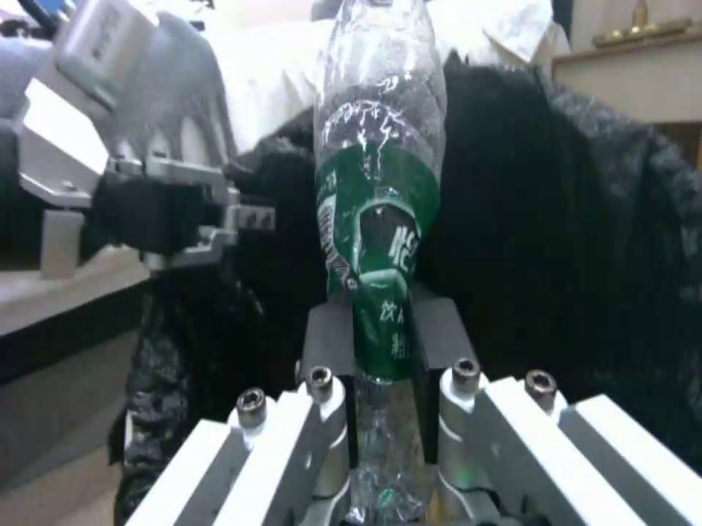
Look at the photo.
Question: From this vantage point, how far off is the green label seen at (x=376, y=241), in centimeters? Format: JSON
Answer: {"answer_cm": 12.0}

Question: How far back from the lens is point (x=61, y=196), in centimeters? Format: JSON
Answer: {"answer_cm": 14.8}

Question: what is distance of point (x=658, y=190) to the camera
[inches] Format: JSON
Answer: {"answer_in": 6.1}

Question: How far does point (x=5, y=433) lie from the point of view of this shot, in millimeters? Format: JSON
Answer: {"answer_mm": 616}

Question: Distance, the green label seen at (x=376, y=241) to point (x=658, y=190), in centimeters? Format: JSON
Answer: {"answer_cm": 13.2}

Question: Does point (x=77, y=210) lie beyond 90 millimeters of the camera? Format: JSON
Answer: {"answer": true}

